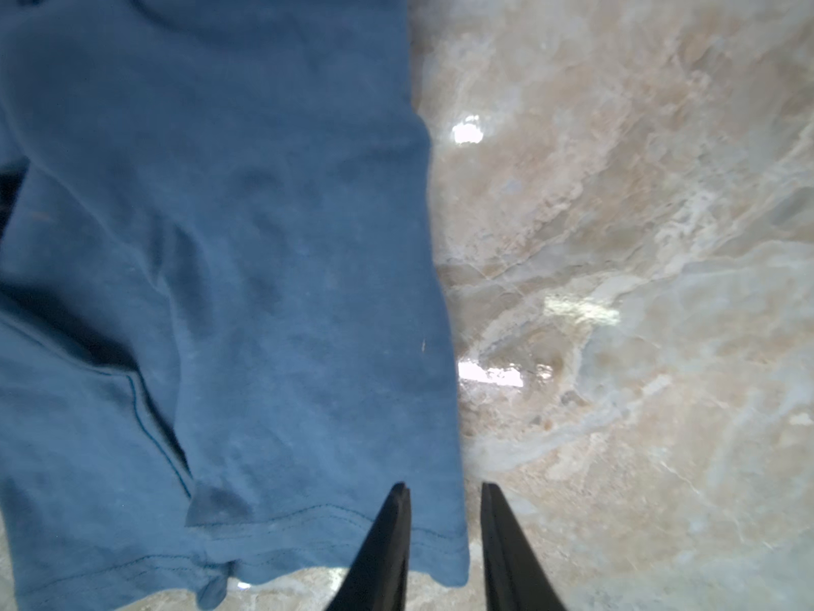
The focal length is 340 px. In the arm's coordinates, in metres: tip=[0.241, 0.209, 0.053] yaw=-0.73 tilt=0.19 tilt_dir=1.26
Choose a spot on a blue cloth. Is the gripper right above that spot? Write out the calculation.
Blue cloth: at (219, 361)
Going straight down, the gripper lands at: (465, 407)
Offset right in the picture: about -0.090 m
Offset up in the picture: about 0.021 m
Picture right, in the arm's axes = (cos(yaw), sin(yaw)) = (cos(-0.73), sin(-0.73)) = (0.745, -0.667)
Picture up, in the arm's axes = (-sin(yaw), cos(yaw)) = (0.667, 0.745)
Move = offset right * picture right + offset up * picture up = -0.090 * (0.745, -0.667) + 0.021 * (0.667, 0.745) = (-0.053, 0.076) m
Goal = tip + move = (0.241, 0.209) + (-0.053, 0.076) = (0.188, 0.285) m
Distance to move = sqrt((-0.053)^2 + 0.076^2) = 0.093 m
Lined up (within 0.02 m)? 0.093 >= 0.02, so no
